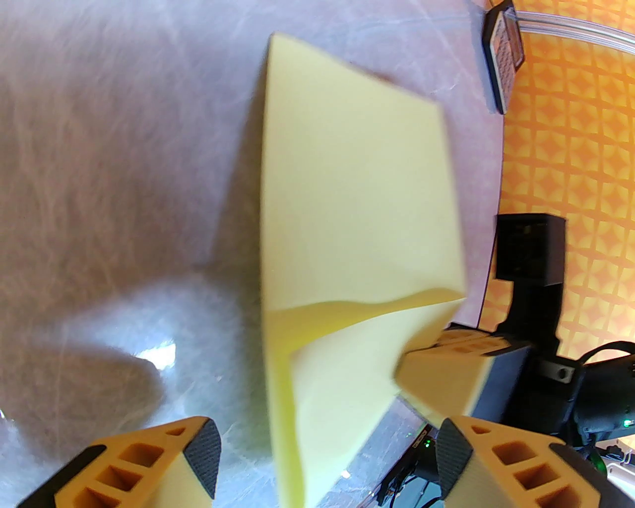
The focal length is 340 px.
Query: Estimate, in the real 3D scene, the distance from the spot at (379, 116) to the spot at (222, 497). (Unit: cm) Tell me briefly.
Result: 20.8 cm or so.
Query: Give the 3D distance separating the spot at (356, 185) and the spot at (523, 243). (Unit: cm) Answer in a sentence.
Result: They're about 10.7 cm apart.
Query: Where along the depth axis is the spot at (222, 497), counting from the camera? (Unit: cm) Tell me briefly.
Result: 12.6 cm or so.
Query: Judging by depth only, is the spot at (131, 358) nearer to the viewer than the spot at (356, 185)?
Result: Yes.
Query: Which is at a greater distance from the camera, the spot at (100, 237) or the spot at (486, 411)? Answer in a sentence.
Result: The more distant is the spot at (486, 411).
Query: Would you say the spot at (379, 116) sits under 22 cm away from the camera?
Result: Yes.
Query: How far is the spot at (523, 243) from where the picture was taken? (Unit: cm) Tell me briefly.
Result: Roughly 16.9 cm.
